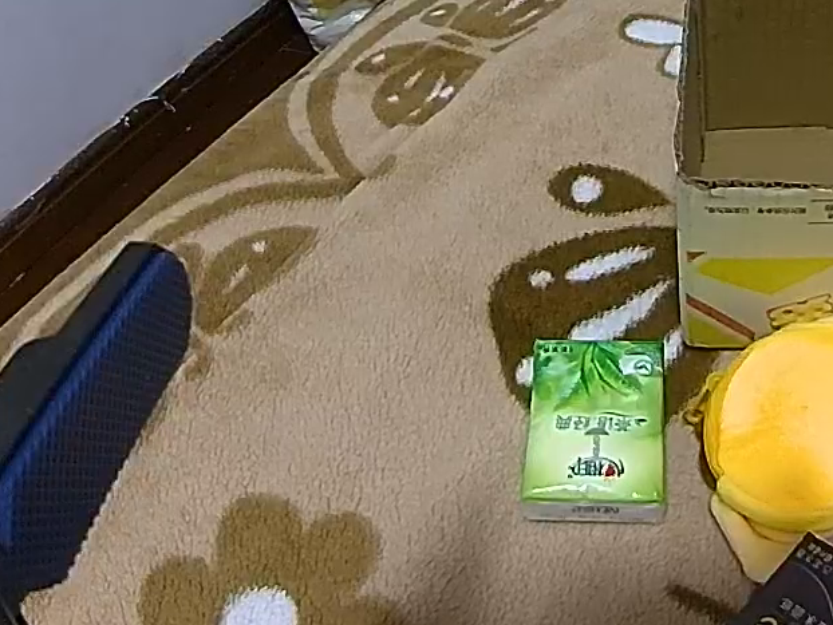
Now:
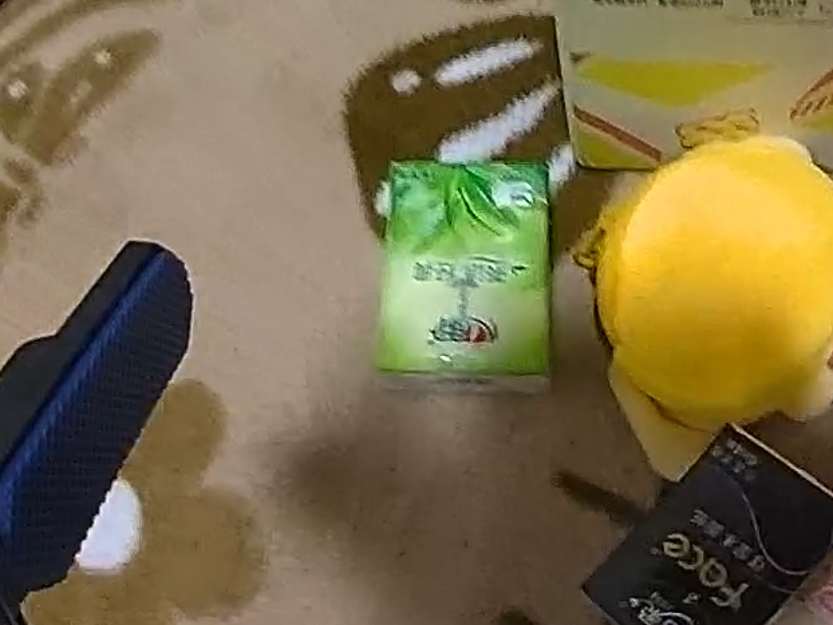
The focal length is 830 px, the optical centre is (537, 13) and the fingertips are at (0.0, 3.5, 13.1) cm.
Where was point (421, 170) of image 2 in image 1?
[561, 346]
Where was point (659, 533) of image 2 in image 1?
[753, 619]
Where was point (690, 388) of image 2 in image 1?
[777, 505]
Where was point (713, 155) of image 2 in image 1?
[795, 332]
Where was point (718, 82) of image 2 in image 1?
[801, 273]
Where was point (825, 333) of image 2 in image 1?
out of view
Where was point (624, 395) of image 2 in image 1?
[724, 518]
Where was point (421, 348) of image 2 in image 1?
[560, 481]
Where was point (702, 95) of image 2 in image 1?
[788, 284]
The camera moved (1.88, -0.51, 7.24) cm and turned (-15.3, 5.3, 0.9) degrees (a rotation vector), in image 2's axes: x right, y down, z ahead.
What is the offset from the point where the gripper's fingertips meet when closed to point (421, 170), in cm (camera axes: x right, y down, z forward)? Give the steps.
Same point in image 1: (561, 346)
Lens distortion: too large to triangulate
Estimated depth ≈ 26.9 cm
Right of the camera ≈ -3.9 cm
Down from the camera ≈ 5.2 cm
From the fingertips = (right, down, depth) - fingertips = (-3.9, 5.2, 26.9) - (0.0, 3.5, 13.1) = (-3.9, 1.7, 13.8) cm
Between the fingers? no
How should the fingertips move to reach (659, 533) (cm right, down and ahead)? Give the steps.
Same point in image 1: (753, 619)
Lens distortion: too large to triangulate
Estimated depth ≈ 18.6 cm
Right of the camera ≈ 3.2 cm
Down from the camera ≈ 13.8 cm
From the fingertips = (right, down, depth) - fingertips = (3.2, 13.8, 18.6) - (0.0, 3.5, 13.1) = (3.2, 10.3, 5.5) cm
Between the fingers? no
